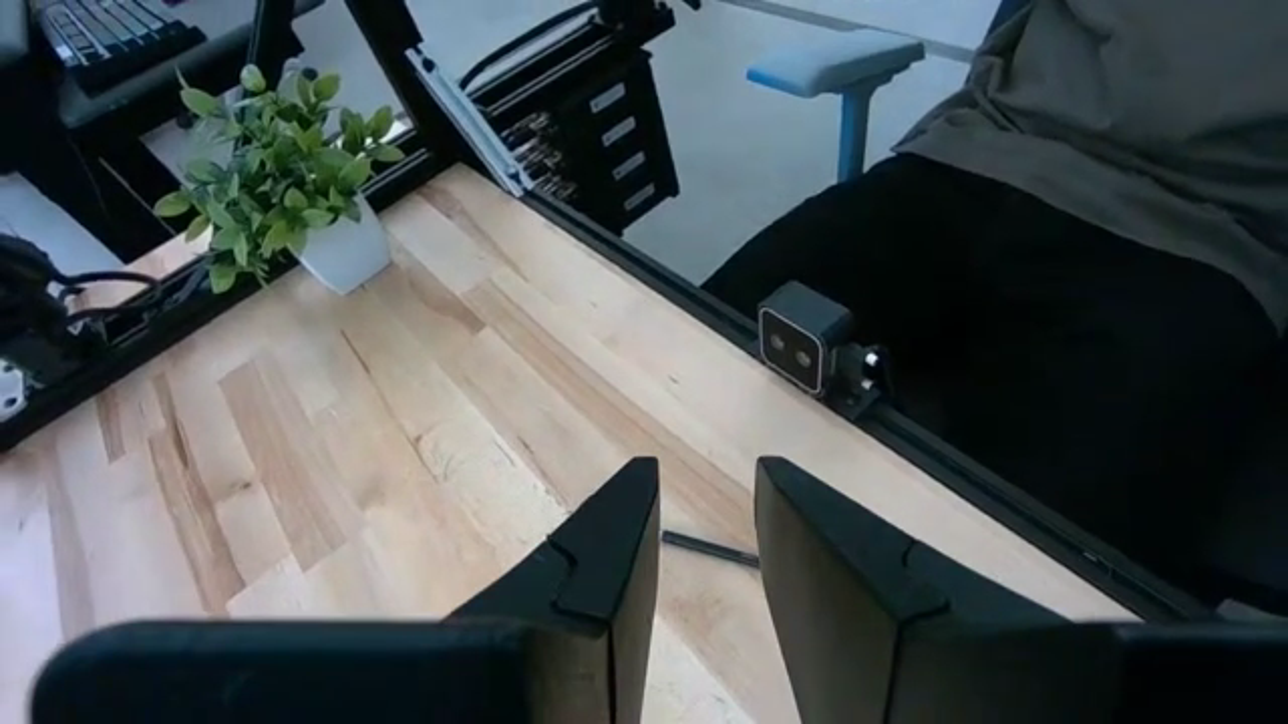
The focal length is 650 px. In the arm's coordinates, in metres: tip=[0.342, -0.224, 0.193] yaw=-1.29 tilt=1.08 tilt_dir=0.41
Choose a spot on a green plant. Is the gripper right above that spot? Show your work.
Green plant: pixel (288, 182)
Going straight down, the gripper lands: below the image
Error right in the image: about -0.283 m
Error up in the image: about 0.323 m
Image right, in the arm's axes = (cos(yaw), sin(yaw)) = (cos(-1.29), sin(-1.29)) = (0.277, -0.961)
Image up, in the arm's axes = (-sin(yaw), cos(yaw)) = (0.961, 0.277)
Move = error right * image right + error up * image up = -0.283 * (0.277, -0.961) + 0.323 * (0.961, 0.277) = (0.232, 0.361) m
Target = tip + move = (0.342, -0.224) + (0.232, 0.361) = (0.574, 0.137) m
Length of the move = sqrt(0.232^2 + 0.361^2) = 0.429 m
Lined up (within 0.02 m)? 0.429 >= 0.02, so no
